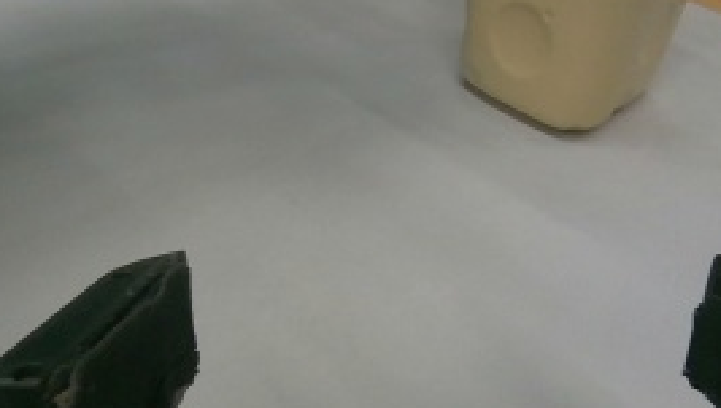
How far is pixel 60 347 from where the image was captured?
6.5 centimetres

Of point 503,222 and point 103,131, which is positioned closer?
point 503,222

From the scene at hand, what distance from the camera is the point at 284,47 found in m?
0.342

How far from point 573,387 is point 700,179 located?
0.427ft

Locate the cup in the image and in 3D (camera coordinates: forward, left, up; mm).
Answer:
[573, 17], at (238, -86, 74)

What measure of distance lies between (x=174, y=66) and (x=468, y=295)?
0.690ft

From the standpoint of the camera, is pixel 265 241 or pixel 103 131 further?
pixel 103 131

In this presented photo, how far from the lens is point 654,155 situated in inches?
10.60

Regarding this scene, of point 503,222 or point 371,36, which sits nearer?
point 503,222

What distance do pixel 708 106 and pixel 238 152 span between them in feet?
0.776

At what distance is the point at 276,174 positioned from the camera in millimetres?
263

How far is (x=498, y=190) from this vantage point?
25.3cm

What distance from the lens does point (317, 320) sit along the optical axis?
20.5 cm

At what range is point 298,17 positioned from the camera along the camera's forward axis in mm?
367

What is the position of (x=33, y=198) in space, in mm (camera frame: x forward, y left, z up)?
(253, 138, 2)

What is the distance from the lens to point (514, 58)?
26.9 cm

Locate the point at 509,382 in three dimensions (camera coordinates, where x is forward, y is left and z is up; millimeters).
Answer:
(186, -48, -58)

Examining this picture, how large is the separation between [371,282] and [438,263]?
0.027 metres
